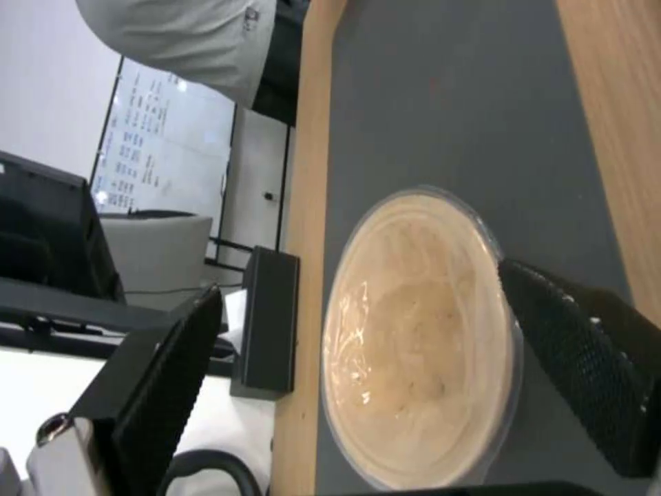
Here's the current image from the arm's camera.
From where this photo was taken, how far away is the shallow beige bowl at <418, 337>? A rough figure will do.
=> Maybe 25 centimeters.
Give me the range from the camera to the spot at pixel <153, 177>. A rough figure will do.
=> Its depth is about 251 centimeters.
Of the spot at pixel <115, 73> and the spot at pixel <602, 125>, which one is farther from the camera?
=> It's the spot at pixel <115, 73>.
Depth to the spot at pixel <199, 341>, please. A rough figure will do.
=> The depth is 10 centimeters.
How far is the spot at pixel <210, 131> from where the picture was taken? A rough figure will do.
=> Roughly 281 centimeters.
